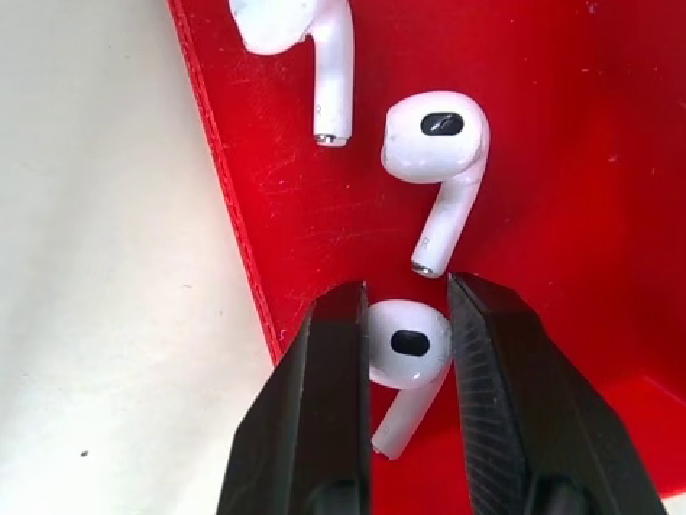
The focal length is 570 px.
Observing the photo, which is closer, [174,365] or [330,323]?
[330,323]

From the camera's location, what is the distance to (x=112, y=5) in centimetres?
10.1

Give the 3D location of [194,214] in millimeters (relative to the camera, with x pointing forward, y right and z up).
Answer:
(110, -28, 8)

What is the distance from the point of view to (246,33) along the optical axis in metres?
0.091

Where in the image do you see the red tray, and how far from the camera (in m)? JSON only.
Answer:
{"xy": [575, 119], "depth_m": 0.107}

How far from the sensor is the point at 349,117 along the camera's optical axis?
9.9 centimetres

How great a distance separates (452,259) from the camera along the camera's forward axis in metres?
0.109

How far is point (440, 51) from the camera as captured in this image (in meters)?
0.103

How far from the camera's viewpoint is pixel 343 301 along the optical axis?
0.302ft

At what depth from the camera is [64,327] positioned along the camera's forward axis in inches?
4.44

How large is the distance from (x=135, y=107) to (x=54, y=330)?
1.80 inches

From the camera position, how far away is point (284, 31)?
0.090 metres

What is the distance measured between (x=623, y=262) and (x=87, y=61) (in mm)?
109

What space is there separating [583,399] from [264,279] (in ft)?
0.208

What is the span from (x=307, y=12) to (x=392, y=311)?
52mm

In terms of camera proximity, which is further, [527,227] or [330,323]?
[527,227]

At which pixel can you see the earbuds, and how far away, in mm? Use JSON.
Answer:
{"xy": [410, 352], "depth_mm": 98}

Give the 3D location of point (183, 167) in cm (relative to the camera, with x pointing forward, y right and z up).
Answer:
(10.8, -3.0, 1.7)
